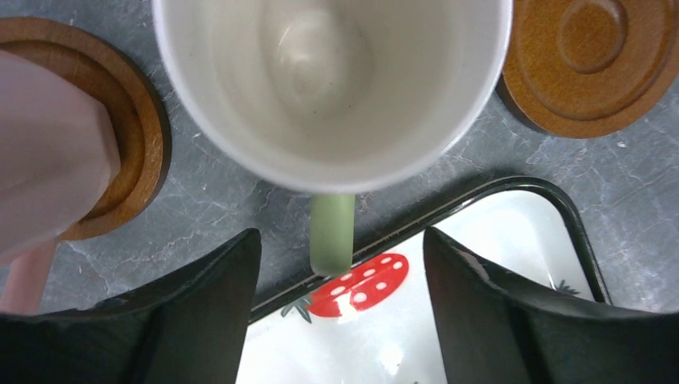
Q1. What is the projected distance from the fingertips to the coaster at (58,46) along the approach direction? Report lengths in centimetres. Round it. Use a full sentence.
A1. The approach-axis offset between the TCP and the coaster at (58,46) is 8 centimetres.

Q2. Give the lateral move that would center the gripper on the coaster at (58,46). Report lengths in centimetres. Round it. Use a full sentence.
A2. Centering the tool tip on the coaster at (58,46) calls for a sideways translation of 13 centimetres to the left.

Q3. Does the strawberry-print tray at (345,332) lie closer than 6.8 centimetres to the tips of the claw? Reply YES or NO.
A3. NO

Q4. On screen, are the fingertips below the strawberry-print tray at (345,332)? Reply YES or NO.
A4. NO.

